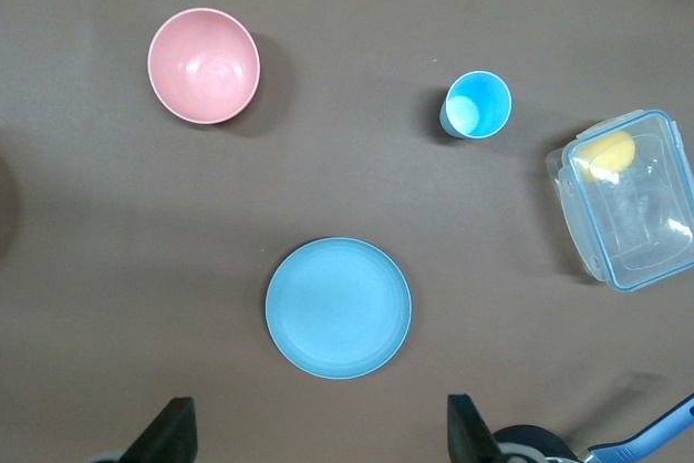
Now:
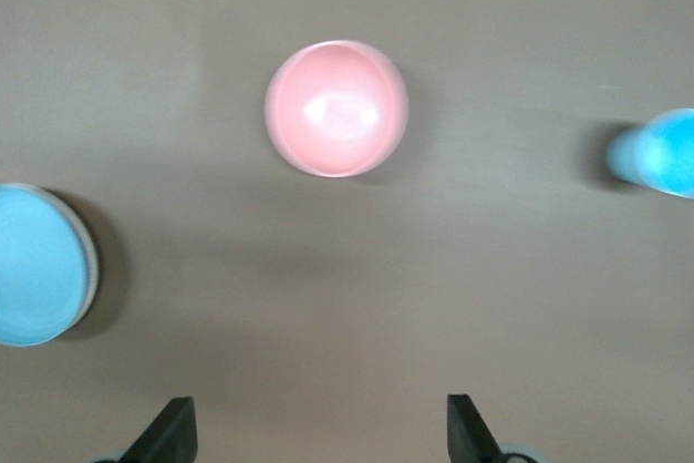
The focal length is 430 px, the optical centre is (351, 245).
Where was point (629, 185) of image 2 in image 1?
[451, 139]
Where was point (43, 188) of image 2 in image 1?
out of view
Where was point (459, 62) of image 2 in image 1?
[314, 35]
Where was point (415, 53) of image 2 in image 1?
[278, 26]
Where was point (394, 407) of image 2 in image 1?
[267, 334]
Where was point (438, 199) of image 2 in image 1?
[300, 149]
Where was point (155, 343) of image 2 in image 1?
[46, 283]
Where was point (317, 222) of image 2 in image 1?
[196, 168]
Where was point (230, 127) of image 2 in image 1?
[119, 83]
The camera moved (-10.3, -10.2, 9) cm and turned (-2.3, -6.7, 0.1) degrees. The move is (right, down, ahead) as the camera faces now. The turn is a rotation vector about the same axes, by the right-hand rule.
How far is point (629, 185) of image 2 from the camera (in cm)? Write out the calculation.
In image 1: (451, 139)
Lens distortion: small
Corrected for the turn = (451, 139) rotated by (2.3, 6.7, -0.1) degrees = (507, 116)
Shift in x = 507 - 629 = -122 px
Pixels from centre = 507 - 351 = 156 px
Depth = (focal length * move right - pixels from centre * move ahead) / shift = (430 * (-10.3) - 156 * 9) / (-122) = (-4429 - 1404) / (-122) = -5833 / (-122) = 47.8 cm
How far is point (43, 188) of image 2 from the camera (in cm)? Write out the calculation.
In image 1: out of view, so can't triangulate
Depth: about 55.1 cm
